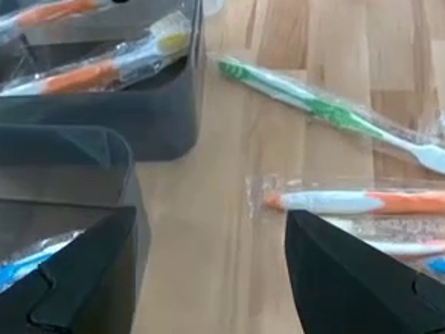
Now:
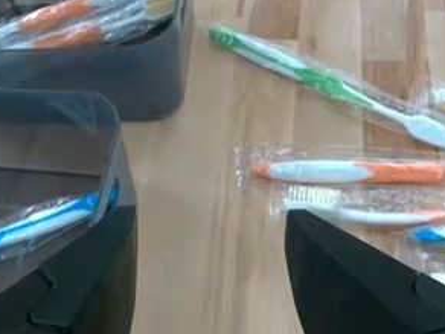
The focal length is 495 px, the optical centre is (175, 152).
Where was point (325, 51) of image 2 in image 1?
[333, 81]
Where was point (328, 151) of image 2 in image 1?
[339, 181]
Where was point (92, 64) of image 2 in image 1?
[104, 100]
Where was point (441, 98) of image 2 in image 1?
out of view
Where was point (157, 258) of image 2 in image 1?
[171, 290]
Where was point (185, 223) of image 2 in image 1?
[198, 255]
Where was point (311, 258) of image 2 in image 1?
on the gripper
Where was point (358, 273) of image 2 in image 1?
on the gripper
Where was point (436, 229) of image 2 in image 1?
out of view
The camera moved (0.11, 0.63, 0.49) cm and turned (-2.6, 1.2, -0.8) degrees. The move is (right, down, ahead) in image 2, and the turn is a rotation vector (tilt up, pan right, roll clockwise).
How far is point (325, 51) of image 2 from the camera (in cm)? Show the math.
Match in image 1: (333, 81)
Lens distortion: small
With the camera's turn undone = (333, 81) rotated by (2.6, -1.2, 0.8) degrees = (324, 61)
Parallax in y = 61 − 51 = 10 px
Pixels from centre = 61 − 152 = -91 px
Depth = (focal length × move down − pixels from centre × move ahead) ÷ parallax = (495 × 0.63 − (-91) × 0.49) ÷ 10 = (311.85 − (-44.59)) ÷ 10 = 356.44 ÷ 10 = 35.6 cm
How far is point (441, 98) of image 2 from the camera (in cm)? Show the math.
Match in image 1: out of view, so can't triangulate
Estimated depth ≈ 32.5 cm
